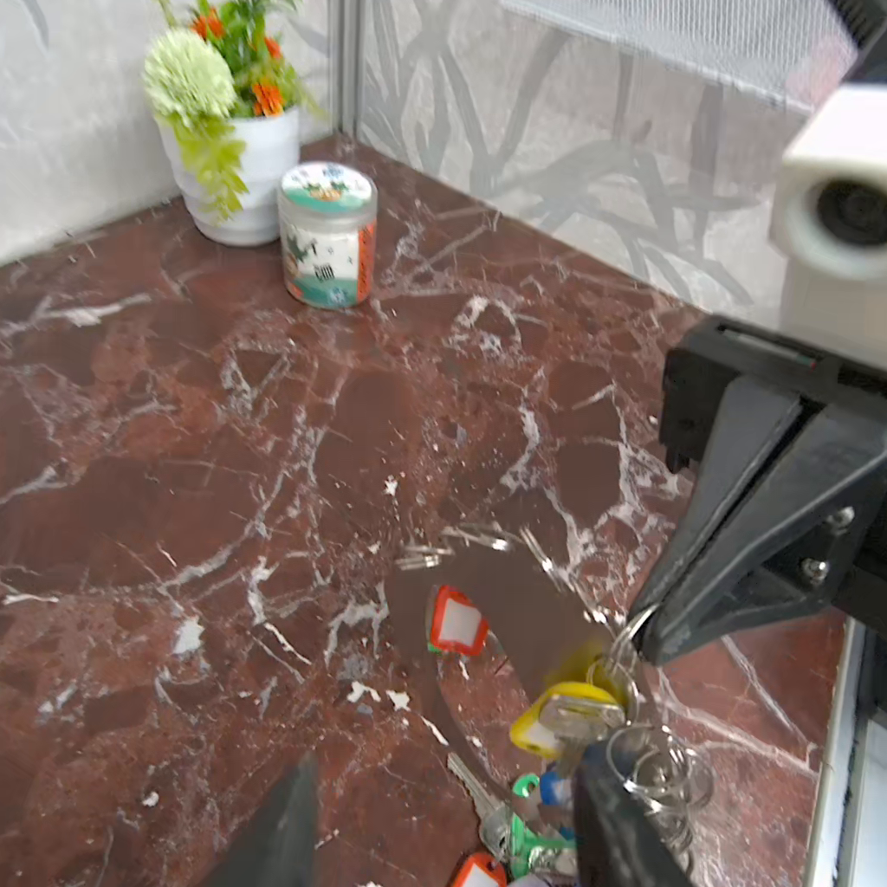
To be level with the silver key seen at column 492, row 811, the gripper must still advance 0.131 meters.
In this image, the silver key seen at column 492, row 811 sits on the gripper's right.
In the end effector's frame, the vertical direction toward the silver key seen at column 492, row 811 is down.
